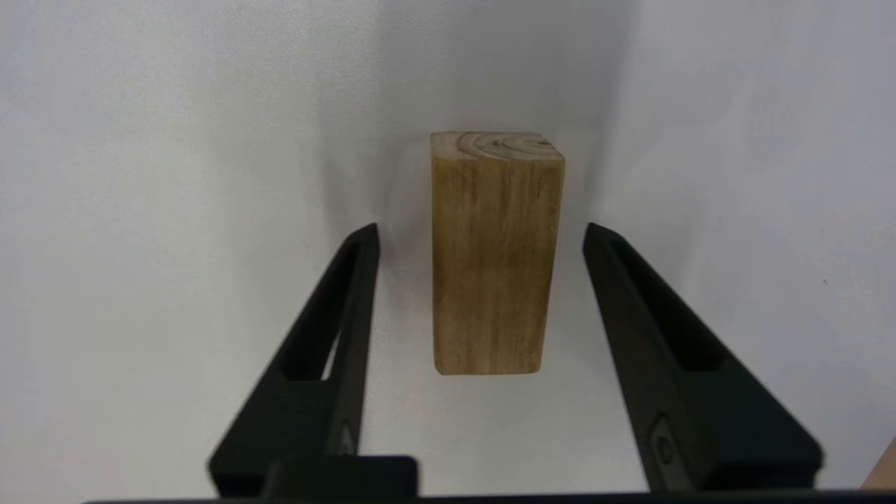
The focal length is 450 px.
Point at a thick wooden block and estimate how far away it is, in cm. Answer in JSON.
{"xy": [496, 253], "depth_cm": 10.9}
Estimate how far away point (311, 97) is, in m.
0.110
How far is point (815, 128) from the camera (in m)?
0.122
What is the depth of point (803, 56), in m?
0.113
